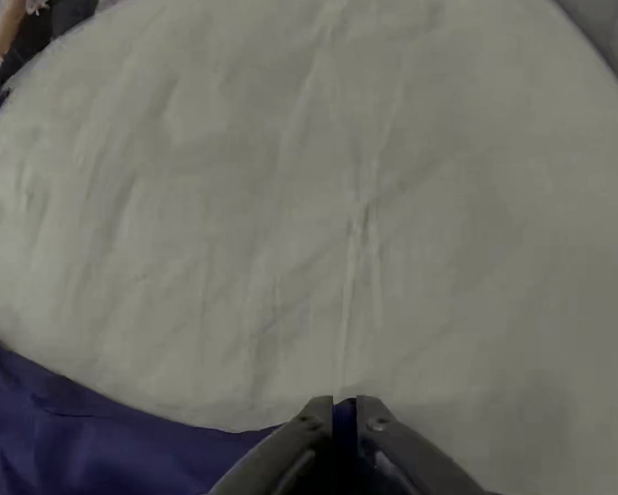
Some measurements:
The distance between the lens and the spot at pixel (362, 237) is 16.9 centimetres.
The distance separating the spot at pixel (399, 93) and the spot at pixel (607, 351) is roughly 22.0 centimetres.
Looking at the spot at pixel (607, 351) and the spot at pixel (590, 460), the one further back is the spot at pixel (607, 351).
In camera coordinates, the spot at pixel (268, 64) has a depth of 24.9 centimetres.
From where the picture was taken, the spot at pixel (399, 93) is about 20.7 centimetres away.
